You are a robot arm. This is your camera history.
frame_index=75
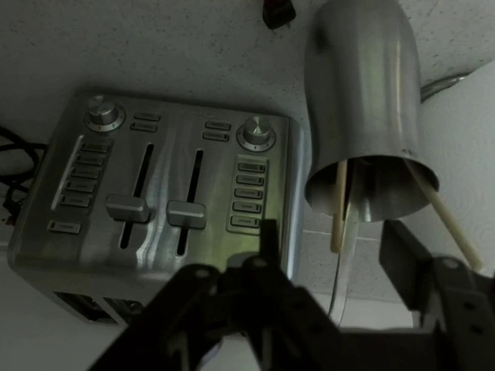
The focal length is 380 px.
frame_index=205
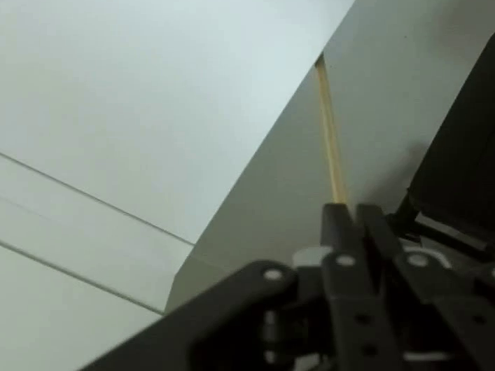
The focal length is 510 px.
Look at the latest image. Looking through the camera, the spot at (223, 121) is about 11.2 inches away.
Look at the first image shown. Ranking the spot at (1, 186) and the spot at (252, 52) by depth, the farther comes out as the spot at (1, 186).
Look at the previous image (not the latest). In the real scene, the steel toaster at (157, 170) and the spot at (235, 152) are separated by 2.9 inches, point to point.
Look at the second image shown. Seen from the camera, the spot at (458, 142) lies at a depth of 15.0 inches.
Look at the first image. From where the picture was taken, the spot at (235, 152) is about 14.1 inches away.
